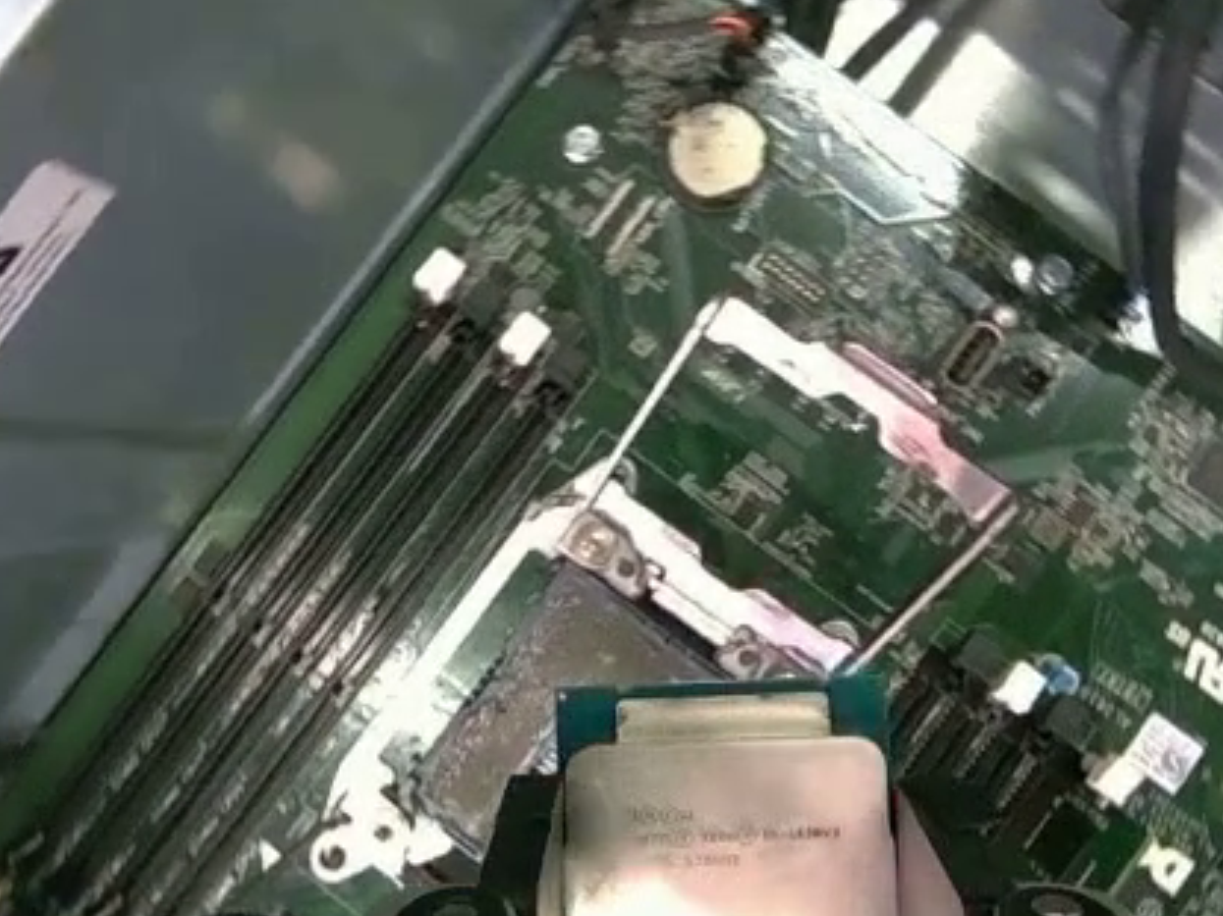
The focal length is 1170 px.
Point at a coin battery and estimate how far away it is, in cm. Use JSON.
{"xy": [711, 145], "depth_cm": 23.7}
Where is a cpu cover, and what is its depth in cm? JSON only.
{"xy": [906, 437], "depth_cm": 23.7}
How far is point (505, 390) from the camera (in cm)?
23.5
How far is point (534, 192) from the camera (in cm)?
24.3
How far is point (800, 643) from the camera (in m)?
0.224
